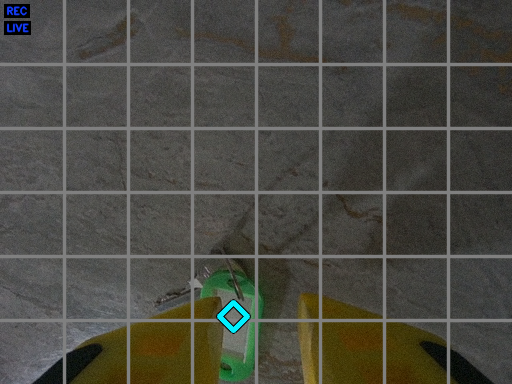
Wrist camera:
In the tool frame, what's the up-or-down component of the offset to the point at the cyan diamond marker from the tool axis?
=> 0.5 inches down.
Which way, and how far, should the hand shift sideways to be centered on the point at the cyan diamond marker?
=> 0.4 inches left.
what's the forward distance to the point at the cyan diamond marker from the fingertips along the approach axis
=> 0.4 inches.
